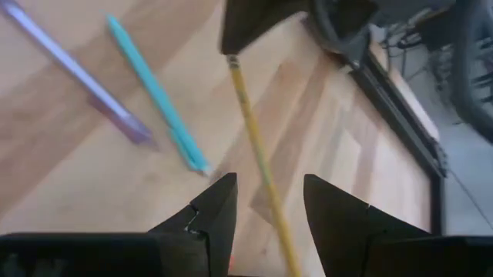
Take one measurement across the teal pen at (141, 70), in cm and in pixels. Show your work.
Physical size ≈ 13.8 cm
Edges: (108, 15), (202, 171)
Apparent size = sqrt((202 - 108)^2 + (171 - 15)^2) = 182 px
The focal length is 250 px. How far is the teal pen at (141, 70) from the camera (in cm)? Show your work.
Depth = focal length * physical size / apparent size = 250 * 13.8 / 182 = 19.0 cm
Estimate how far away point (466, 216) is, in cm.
308.8
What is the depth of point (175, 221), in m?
0.063
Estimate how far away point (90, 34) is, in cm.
17.6
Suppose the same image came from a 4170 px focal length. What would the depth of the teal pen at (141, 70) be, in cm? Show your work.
Depth = focal length * physical size / apparent size = 4170 * 13.8 / 182 = 316.2 cm
